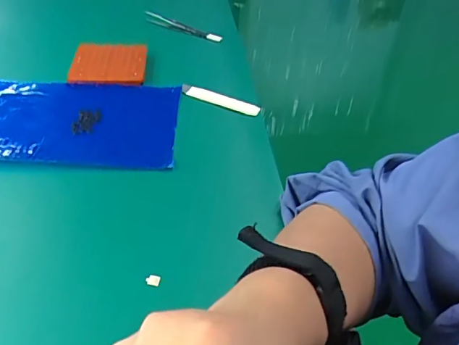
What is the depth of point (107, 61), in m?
0.533
